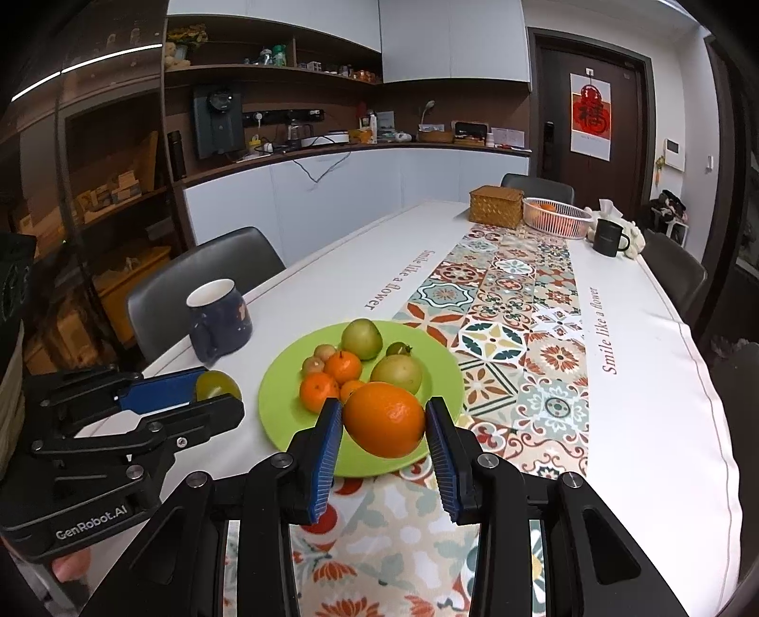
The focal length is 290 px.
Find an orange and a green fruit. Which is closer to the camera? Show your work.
Orange: pixel (383, 416), depth ≈ 10.9 cm
Green fruit: pixel (362, 339), depth ≈ 32.7 cm
Compare the depths: 10.9 < 32.7
Answer: orange
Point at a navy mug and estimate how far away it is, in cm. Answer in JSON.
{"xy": [219, 318], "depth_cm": 34.7}
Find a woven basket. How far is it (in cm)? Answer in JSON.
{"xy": [496, 206], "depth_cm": 79.1}
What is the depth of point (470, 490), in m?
0.069
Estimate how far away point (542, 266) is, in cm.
57.6
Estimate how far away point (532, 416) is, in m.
0.273
